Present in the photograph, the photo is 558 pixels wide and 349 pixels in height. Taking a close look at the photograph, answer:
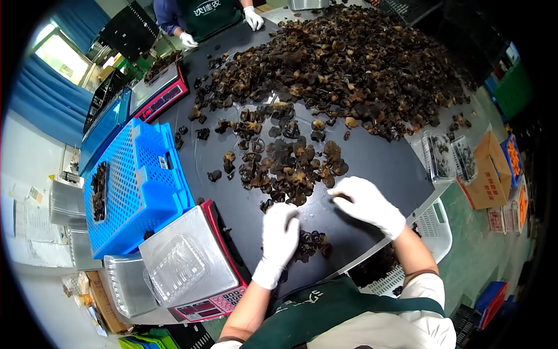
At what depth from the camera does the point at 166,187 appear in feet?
1.54

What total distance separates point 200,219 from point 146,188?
0.588 ft

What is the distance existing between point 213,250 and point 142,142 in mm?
410

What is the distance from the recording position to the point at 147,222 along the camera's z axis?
44.0cm

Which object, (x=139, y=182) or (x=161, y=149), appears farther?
(x=161, y=149)

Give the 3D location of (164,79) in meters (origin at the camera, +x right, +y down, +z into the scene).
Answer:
(-0.455, -0.411, 0.566)

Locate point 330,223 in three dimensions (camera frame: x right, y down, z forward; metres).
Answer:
(0.154, 0.123, 0.442)

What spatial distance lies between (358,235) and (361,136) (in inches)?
11.09

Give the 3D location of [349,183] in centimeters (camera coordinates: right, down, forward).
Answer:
(15.4, 1.4, 33.6)

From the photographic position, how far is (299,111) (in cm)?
52.6

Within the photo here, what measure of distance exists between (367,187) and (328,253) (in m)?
0.21

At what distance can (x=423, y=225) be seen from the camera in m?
0.72

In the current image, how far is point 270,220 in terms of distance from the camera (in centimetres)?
36.6

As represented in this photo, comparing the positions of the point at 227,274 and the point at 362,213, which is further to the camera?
the point at 227,274

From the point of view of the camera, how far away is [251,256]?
454 millimetres

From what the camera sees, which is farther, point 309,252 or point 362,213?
point 309,252

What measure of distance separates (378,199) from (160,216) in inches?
22.64

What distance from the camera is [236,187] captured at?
1.677 feet

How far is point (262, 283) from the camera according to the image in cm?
31.4

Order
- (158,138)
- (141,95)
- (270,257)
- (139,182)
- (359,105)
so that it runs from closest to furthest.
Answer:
(270,257)
(139,182)
(359,105)
(158,138)
(141,95)

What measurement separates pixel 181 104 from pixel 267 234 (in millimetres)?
631

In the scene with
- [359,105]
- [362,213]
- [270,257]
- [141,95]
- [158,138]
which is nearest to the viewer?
[362,213]

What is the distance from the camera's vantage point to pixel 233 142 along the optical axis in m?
0.55
